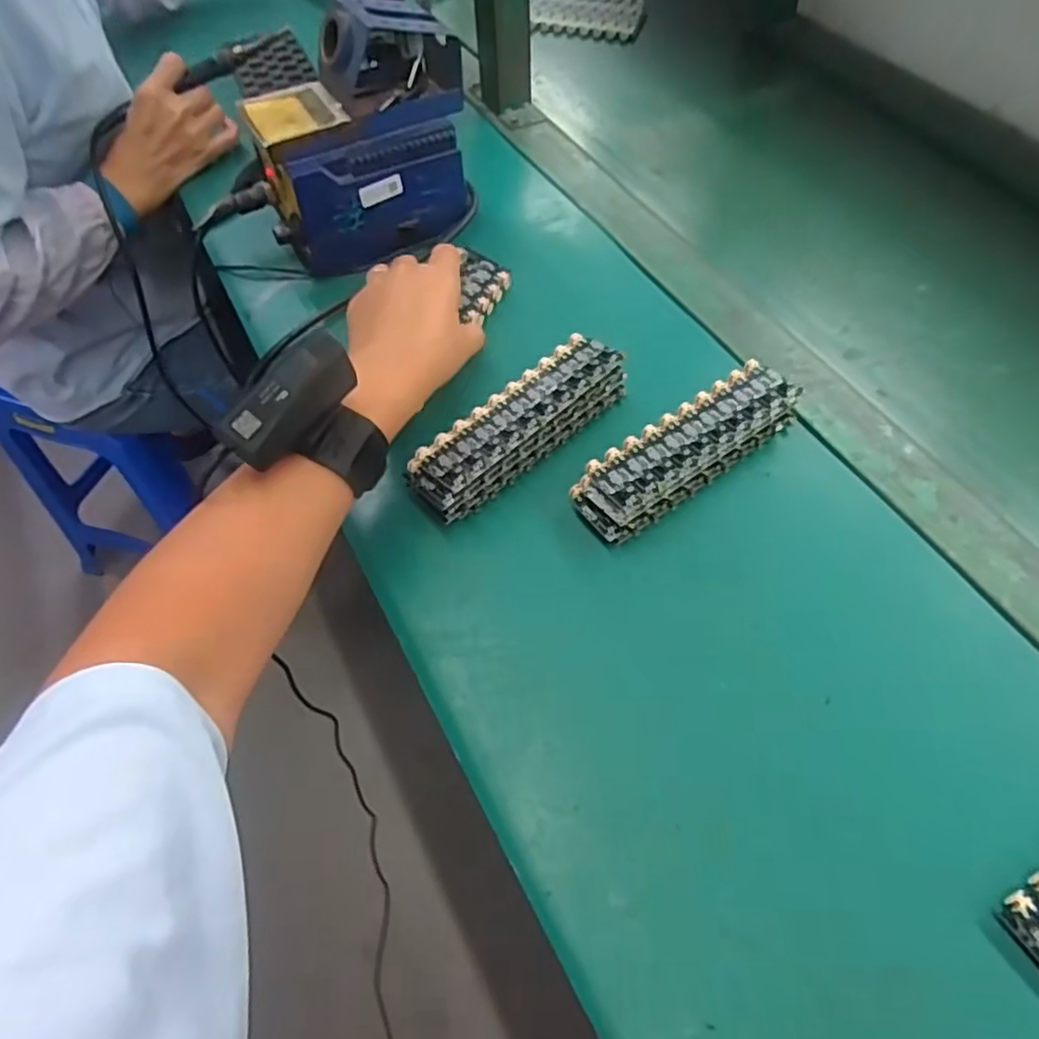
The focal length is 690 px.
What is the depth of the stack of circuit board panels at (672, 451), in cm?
45.1
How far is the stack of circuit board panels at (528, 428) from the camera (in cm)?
46.4
